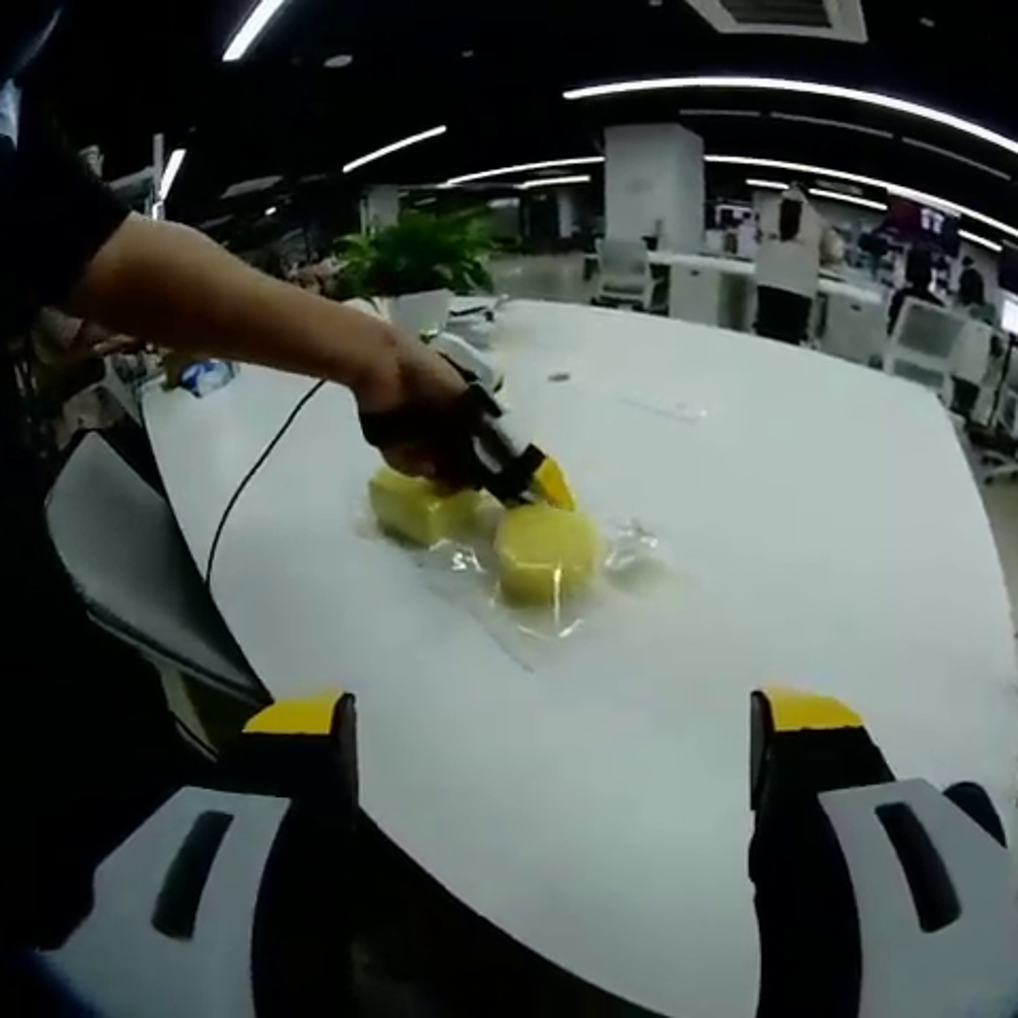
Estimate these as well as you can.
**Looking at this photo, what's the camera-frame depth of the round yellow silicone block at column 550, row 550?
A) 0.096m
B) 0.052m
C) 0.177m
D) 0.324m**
D) 0.324m

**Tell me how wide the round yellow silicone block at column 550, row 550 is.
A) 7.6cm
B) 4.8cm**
A) 7.6cm

